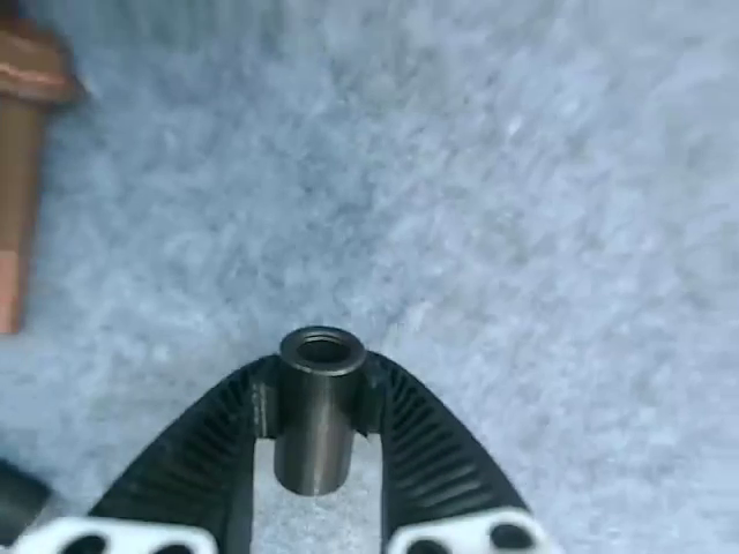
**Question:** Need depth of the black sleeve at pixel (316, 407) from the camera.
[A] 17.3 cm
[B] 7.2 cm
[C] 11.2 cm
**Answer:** [C]

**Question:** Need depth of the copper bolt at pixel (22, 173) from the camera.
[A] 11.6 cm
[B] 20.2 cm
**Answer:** [A]

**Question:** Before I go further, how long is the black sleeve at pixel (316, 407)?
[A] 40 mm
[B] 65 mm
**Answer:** [A]

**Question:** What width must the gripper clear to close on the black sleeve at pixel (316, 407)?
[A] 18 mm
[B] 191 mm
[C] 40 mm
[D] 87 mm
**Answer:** [A]

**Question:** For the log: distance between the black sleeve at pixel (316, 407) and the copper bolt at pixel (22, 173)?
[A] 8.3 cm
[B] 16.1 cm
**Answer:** [A]

